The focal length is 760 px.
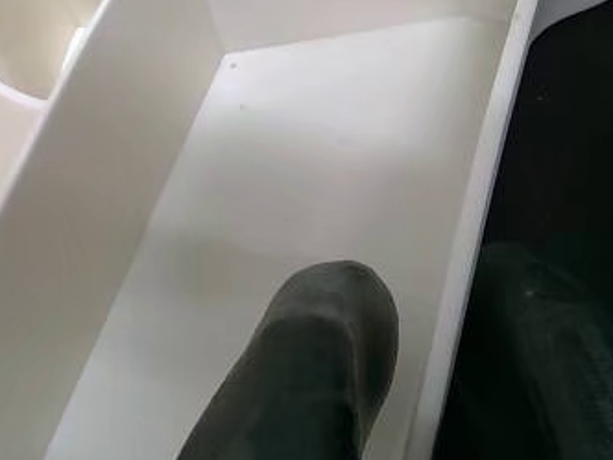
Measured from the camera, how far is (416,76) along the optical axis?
5.68 inches

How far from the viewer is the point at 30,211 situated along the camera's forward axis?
0.115m

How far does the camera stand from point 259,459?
60 mm

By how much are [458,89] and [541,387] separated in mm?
83

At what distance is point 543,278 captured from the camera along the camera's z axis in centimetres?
7.7

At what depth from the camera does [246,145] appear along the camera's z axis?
0.150 meters

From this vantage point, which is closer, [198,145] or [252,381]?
[252,381]

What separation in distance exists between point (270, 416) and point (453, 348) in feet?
0.065

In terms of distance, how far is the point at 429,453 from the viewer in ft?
0.228

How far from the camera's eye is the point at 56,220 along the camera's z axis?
0.398 feet

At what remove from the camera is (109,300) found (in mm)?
137

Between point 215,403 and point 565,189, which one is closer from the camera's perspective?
point 215,403

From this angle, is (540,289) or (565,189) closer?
(540,289)

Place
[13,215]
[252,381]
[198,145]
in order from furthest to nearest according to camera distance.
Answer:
[198,145]
[13,215]
[252,381]

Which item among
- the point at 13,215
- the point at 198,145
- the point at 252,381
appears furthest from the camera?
the point at 198,145

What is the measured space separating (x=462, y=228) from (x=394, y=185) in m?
0.050

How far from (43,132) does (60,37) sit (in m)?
0.056

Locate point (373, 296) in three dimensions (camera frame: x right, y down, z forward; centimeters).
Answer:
(0.8, 0.8, 9.1)

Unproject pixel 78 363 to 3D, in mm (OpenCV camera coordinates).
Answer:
(-39, 23, 132)

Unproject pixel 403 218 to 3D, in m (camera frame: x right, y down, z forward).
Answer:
(0.017, -0.002, 0.130)

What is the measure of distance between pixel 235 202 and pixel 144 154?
0.019m

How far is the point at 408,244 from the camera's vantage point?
0.125 meters
